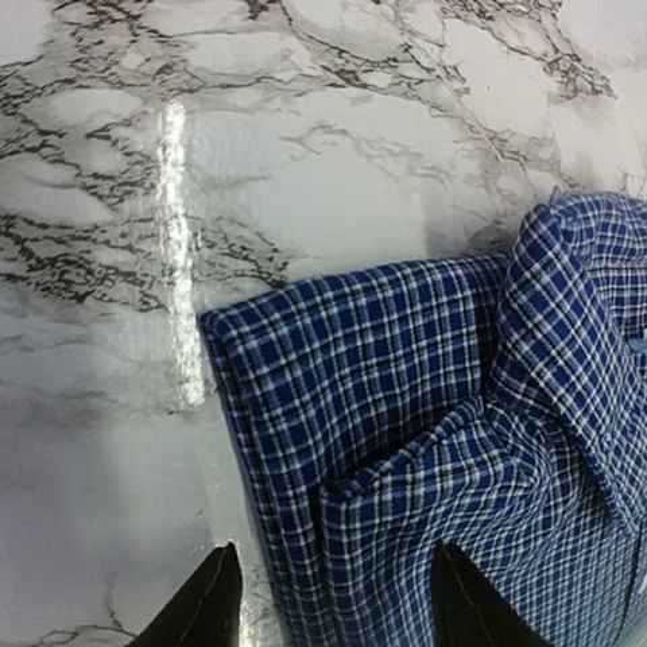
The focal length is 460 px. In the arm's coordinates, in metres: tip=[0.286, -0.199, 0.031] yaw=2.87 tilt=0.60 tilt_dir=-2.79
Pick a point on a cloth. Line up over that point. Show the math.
Cloth: at (465, 403)
Going straight down, the gripper lands at: (333, 566)
Gap right in the image ≈ 0.039 m
Gap up in the image ≈ 0.033 m
Image right, in the arm's axes = (cos(yaw), sin(yaw)) = (cos(2.87), sin(2.87)) = (-0.963, 0.268)
Image up, in the arm's axes = (-sin(yaw), cos(yaw)) = (-0.268, -0.963)
Move = gap right × image right + gap up × image up = 0.039 × (-0.963, 0.268) + 0.033 × (-0.268, -0.963) = (-0.046, -0.021) m
New position = tip + move = (0.286, -0.199) + (-0.046, -0.021) = (0.240, -0.220) m
Length of the move = √((-0.046)² + (-0.021)²) = 0.051 m
Already lined up (within 0.02 m)? 0.051 ≥ 0.02, so no
